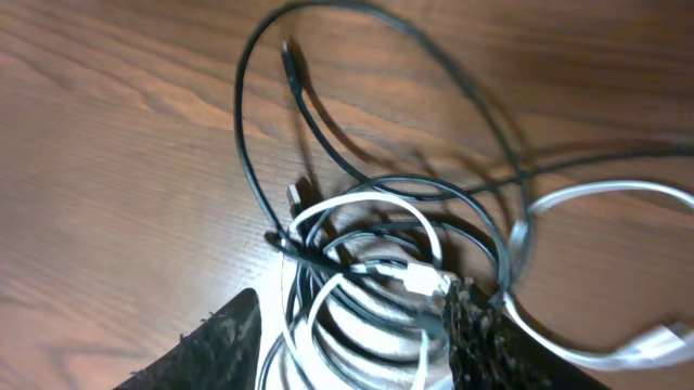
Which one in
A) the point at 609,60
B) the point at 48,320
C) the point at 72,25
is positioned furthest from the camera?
the point at 48,320

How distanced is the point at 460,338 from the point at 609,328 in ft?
0.514

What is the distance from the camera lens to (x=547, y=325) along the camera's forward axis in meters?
0.193

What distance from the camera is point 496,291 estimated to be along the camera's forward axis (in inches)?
7.75

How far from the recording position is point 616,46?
173 mm

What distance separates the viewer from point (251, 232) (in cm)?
23.3

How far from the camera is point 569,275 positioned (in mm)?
188

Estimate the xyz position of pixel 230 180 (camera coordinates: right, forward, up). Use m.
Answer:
(-0.075, 0.233, 0.009)

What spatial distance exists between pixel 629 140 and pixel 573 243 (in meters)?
0.058

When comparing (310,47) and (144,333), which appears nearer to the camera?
(310,47)

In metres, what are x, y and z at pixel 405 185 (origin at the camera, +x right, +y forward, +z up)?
(0.036, 0.205, 0.004)

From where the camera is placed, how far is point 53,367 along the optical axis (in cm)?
29.3

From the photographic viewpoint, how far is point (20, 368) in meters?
0.303

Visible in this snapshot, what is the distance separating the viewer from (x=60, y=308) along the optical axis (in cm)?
28.4

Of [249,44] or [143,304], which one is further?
[143,304]

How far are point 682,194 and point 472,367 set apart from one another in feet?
0.553

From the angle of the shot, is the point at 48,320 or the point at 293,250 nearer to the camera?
the point at 293,250

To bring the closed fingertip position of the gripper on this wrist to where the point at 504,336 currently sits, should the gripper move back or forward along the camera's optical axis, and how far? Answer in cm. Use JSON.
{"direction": "back", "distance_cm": 2.9}

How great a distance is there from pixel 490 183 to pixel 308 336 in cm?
14.5

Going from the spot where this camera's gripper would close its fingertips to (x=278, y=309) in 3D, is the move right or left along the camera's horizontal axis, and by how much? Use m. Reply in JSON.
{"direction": "left", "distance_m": 0.043}

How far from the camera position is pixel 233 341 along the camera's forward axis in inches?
3.06

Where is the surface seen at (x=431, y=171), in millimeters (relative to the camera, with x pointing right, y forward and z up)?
(50, 201, 12)

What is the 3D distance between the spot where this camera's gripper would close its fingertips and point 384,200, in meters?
0.121

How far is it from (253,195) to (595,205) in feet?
0.645

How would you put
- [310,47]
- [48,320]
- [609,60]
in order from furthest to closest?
[48,320] > [310,47] > [609,60]

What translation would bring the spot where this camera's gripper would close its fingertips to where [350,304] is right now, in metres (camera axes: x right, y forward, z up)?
(0.005, 0.120, -0.033)

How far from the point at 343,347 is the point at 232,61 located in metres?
0.197
